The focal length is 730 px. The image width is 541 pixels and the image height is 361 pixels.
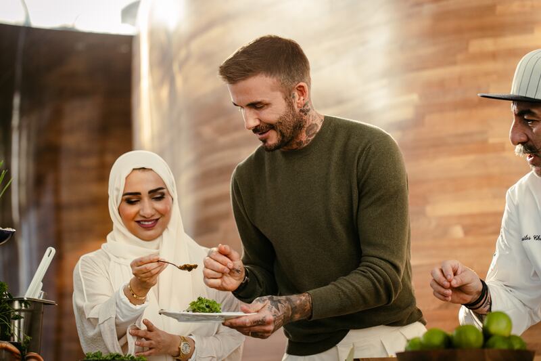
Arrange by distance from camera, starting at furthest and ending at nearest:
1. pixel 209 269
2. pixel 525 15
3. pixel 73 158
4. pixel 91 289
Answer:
pixel 73 158, pixel 525 15, pixel 91 289, pixel 209 269

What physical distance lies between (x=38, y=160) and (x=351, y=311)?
7374 mm

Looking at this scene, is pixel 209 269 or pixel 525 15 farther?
pixel 525 15

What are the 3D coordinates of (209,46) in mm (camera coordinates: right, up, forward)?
(-482, 1055, 5742)

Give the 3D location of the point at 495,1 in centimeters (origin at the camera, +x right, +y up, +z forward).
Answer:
(135, 108, 439)

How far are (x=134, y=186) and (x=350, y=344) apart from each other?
1295mm

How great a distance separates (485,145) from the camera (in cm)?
433

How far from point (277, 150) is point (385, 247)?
58 cm

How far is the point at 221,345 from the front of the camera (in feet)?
9.90

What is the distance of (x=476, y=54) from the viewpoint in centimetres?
439

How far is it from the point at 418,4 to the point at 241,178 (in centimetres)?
225

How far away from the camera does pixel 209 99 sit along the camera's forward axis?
5.72 meters

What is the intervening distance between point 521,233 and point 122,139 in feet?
22.7

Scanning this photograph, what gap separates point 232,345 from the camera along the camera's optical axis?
121 inches

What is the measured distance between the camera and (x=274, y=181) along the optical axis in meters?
2.73

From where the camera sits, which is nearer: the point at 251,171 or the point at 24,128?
the point at 251,171

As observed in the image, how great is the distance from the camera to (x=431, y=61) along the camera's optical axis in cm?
448

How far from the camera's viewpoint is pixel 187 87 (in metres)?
6.07

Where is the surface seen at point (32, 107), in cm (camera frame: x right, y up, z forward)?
(-297, 91, 910)

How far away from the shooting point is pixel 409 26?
452 centimetres

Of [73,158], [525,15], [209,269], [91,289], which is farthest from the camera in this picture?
[73,158]

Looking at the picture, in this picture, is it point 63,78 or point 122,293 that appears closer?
point 122,293

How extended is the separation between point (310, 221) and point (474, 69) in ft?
7.28
